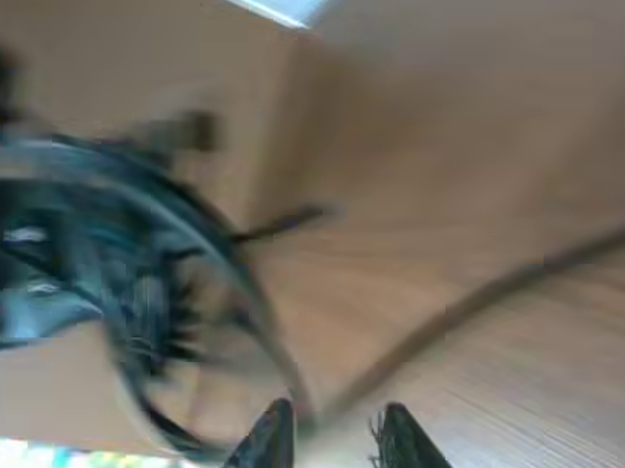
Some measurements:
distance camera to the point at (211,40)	89 cm
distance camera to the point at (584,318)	21 cm
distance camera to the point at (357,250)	44 cm
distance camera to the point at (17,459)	226 cm
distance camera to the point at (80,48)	82 cm
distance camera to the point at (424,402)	30 cm
